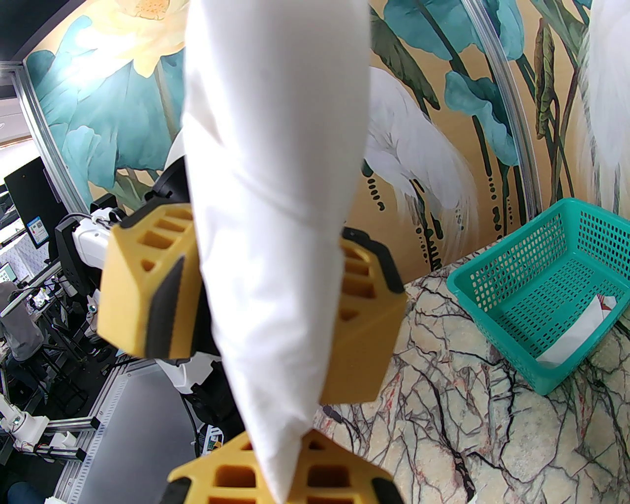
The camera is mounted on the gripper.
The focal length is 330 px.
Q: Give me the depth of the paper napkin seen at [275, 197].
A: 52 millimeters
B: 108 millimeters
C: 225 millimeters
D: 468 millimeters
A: A
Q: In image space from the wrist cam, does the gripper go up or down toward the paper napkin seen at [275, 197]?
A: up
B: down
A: A
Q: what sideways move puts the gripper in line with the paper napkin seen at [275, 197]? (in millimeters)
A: left: 4 millimeters
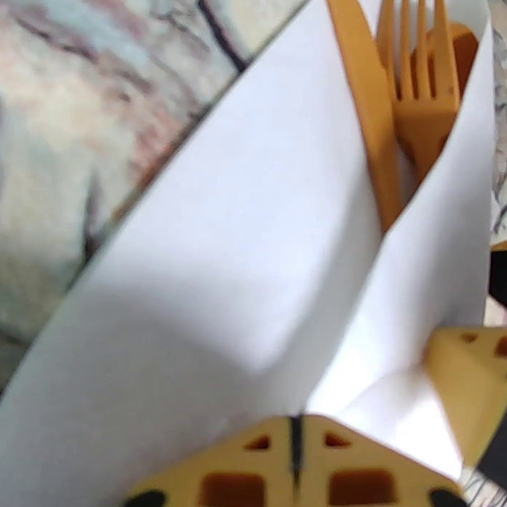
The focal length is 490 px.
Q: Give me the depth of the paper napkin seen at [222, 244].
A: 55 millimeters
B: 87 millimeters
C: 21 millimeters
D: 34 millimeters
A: B
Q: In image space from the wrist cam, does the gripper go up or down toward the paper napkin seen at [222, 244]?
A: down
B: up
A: B
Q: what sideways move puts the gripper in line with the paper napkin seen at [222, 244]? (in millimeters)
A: left: 8 millimeters
